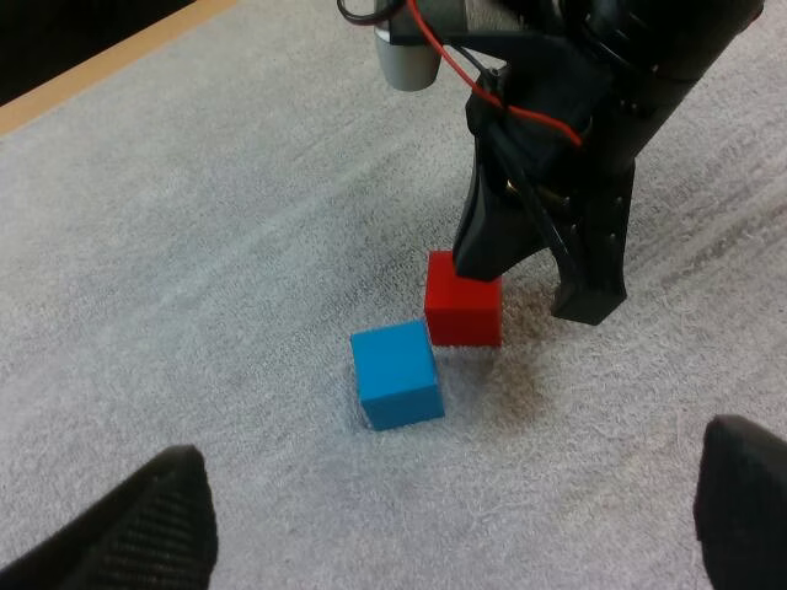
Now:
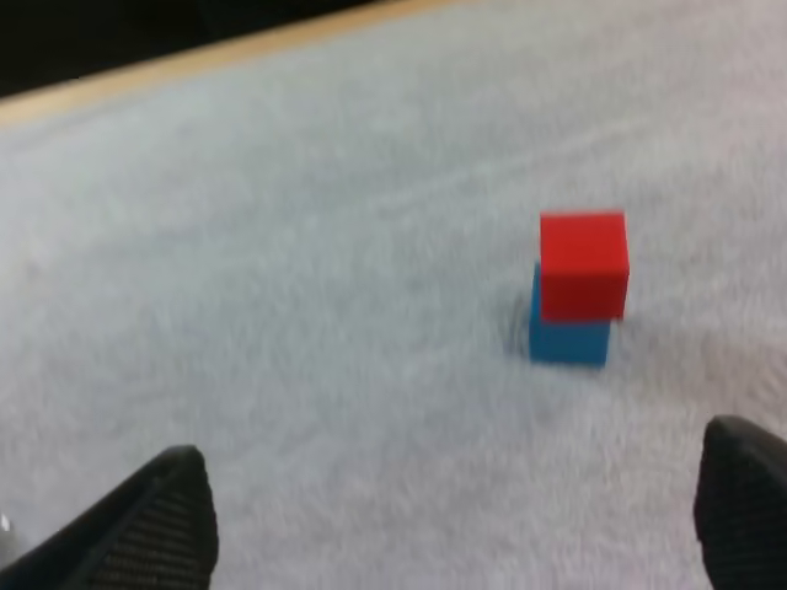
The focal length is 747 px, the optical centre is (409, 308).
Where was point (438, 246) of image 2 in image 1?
[250, 327]
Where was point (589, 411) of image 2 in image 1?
[443, 467]
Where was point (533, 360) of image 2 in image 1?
[377, 430]
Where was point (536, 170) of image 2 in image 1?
[324, 213]
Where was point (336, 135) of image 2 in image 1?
[102, 221]
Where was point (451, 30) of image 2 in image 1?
[191, 63]
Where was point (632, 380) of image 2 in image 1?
[473, 422]
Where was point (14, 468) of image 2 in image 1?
out of view
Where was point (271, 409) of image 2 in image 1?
hidden
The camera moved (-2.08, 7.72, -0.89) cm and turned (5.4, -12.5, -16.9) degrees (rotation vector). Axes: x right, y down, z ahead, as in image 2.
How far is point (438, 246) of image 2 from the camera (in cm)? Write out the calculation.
Match in image 1: (250, 327)
Lens distortion: small
Without the rotation = (250, 327) rotated by (-5.4, 12.5, 16.9) degrees = (404, 373)
Disparity in y = 373 - 246 = 127 px
Pixels from centre = 373 - 308 = 65 px
Depth = (focal length · move down - pixels from centre · move ahead) / disparity = (747 · 7.72 - 65 · (-0.89)) / 127 = (5766.84 - (-57.85)) / 127 = 5824.69 / 127 = 45.9 cm
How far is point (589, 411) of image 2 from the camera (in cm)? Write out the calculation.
Match in image 1: (443, 467)
Lens distortion: small
Without the rotation = (443, 467) rotated by (-5.4, 12.5, 16.9) degrees = (549, 575)
Disparity in y = 575 - 411 = 164 px
Pixels from centre = 575 - 308 = 267 px
Depth = (focal length · move down - pixels from centre · move ahead) / disparity = (747 · 7.72 - 267 · (-0.89)) / 164 = (5766.84 - (-237.63)) / 164 = 6004.47 / 164 = 36.6 cm
